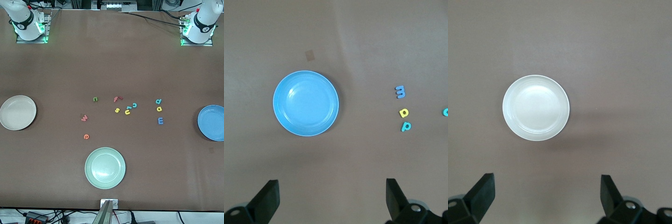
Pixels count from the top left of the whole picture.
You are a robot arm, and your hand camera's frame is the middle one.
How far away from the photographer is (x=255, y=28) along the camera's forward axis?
1.802 feet

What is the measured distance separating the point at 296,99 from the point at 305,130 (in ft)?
0.332

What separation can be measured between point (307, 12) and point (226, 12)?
240mm

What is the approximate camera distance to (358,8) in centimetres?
52.3

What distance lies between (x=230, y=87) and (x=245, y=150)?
210 mm

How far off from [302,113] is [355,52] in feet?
0.810

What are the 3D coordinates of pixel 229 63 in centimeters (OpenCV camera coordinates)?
(-32.6, -14.8, 57.0)

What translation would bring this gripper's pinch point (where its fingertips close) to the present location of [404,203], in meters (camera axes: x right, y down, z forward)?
(0.046, -0.006, -0.053)

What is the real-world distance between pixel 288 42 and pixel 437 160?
23.80 inches

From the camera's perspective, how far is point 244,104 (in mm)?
585

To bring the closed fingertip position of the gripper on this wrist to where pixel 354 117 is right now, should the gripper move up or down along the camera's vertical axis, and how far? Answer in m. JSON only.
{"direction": "up", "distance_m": 0.047}

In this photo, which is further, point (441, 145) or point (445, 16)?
point (441, 145)

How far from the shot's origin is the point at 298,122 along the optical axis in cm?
57.7

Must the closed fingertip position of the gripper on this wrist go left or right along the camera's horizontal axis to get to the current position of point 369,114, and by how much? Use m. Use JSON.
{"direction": "right", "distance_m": 0.109}

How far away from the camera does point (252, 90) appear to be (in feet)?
1.895

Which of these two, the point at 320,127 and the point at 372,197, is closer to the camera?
the point at 320,127

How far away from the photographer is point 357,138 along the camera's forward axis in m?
0.580

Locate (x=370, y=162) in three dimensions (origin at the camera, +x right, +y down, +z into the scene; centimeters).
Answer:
(11.3, 16.9, 58.9)

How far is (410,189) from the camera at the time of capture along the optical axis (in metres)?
0.594

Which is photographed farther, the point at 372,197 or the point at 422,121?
the point at 372,197

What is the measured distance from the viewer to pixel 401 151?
22.72 inches

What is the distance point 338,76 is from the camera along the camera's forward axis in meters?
0.555

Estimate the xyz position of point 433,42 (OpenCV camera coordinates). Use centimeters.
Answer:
(29.0, -20.8, 52.3)

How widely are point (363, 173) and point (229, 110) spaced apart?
0.478 metres

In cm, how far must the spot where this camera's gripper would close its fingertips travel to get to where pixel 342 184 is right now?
47.8
